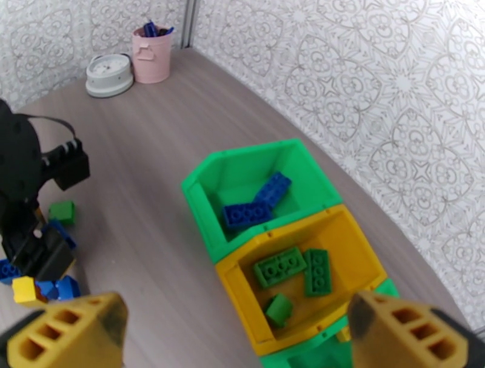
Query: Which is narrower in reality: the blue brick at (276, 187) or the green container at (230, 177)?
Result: the blue brick
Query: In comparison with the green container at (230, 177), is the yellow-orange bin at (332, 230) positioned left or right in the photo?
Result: right
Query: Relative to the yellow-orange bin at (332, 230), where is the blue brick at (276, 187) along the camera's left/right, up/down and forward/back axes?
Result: left by 73mm, up by 60mm, forward by 50mm
